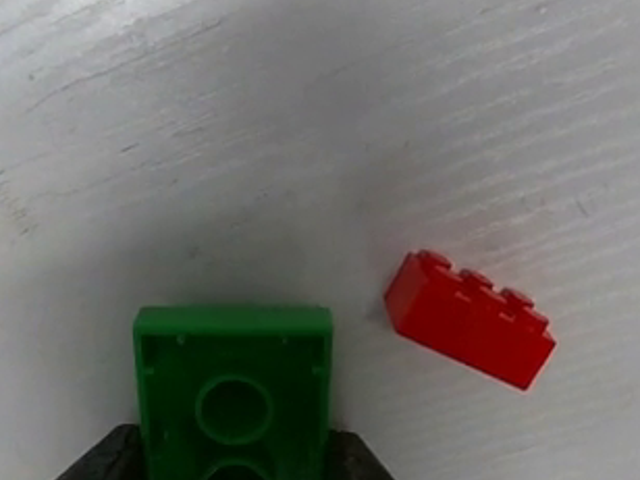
object width the small red lego: 1.3 centimeters
the small red lego span: 2.7 centimeters
lens-to-small red lego distance: 12.7 centimeters
range to the green brick: 13.0 centimeters
